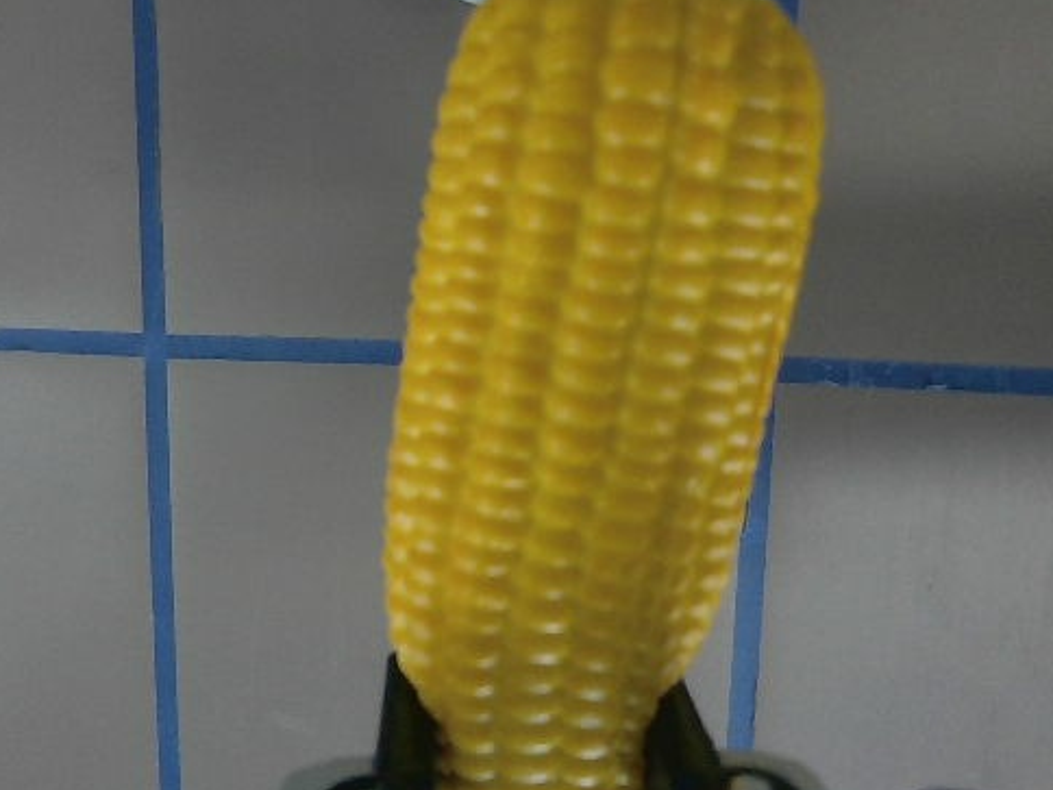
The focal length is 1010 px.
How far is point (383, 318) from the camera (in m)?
0.39
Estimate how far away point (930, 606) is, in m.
0.37
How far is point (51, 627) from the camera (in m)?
0.44
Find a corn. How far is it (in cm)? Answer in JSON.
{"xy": [623, 194], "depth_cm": 11.7}
